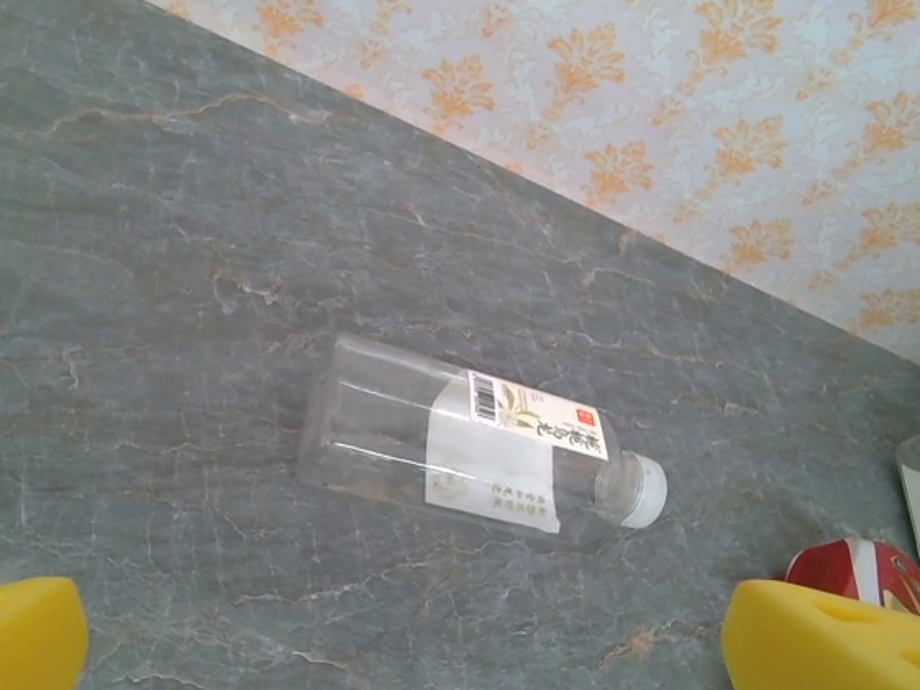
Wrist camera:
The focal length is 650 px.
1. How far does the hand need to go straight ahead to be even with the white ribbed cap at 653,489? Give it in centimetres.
21.1 centimeters.
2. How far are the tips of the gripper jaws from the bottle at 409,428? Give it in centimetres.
20.3 centimeters.
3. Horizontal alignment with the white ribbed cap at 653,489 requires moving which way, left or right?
Right.
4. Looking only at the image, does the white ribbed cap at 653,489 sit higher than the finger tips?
Yes.
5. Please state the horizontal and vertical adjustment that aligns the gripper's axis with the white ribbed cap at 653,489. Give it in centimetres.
Right: 13.2 centimeters, down: 13.2 centimeters.
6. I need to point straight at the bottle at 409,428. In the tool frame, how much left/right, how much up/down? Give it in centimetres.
Right: 0.2 centimeters, down: 8.0 centimeters.
